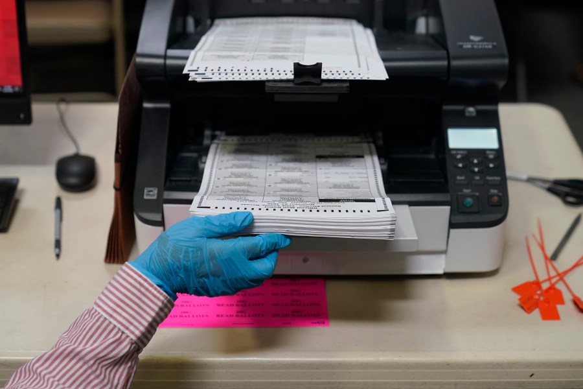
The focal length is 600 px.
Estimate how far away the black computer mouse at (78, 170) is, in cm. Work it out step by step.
Opposite edges: (55, 172), (96, 172)
Real span parallel to the image plane ≈ 7.1 cm
Span in the image = 96 − 55 = 41 px
Distance from the camera = focal length × real span ÷ span in the image = 600 × 7.1 ÷ 41 = 103.9 cm
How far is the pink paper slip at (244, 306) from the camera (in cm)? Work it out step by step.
Opposite edges: (175, 304), (327, 301)
Real span parallel to the image plane ≈ 21.1 cm
Span in the image = √((327 − 175)² + (304 − 301)²) = 152 px
Distance from the camera = focal length × real span ÷ span in the image = 600 × 21.1 ÷ 152 = 83.3 cm
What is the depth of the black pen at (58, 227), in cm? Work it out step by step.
Opposite edges: (58, 196), (58, 259)
Real span parallel to the image plane ≈ 10.3 cm
Span in the image = 259 − 196 = 63 px
Distance from the camera = focal length × real span ÷ span in the image = 600 × 10.3 ÷ 63 = 98.1 cm
